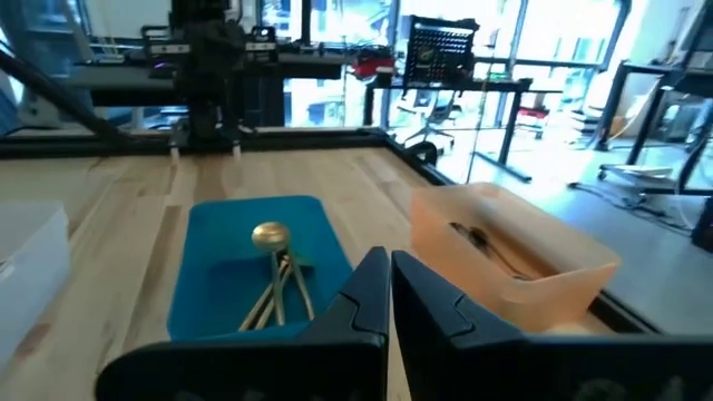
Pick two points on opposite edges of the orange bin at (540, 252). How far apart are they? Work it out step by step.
Physical size: about 19.7 cm
Edge pixels: (412, 200), (589, 302)
Size in the image = sqrt((589 - 412)^2 + (302 - 200)^2) = 204 px
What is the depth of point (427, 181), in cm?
63.8
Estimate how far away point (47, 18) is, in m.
2.582
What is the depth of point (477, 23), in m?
2.313
